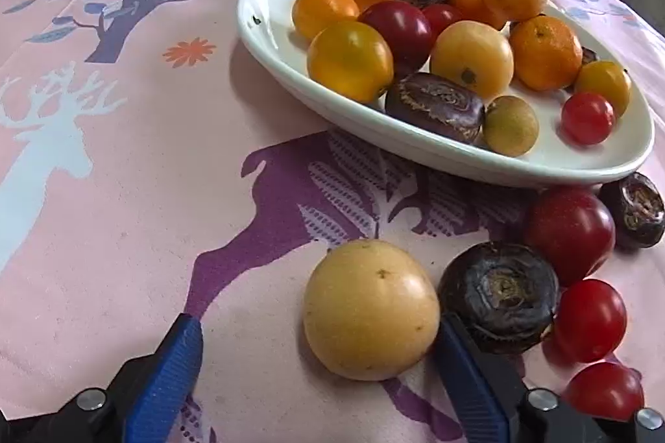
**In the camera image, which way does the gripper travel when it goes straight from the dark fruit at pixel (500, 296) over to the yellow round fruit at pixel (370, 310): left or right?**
left

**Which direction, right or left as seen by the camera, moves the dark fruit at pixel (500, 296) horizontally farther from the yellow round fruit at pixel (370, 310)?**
right

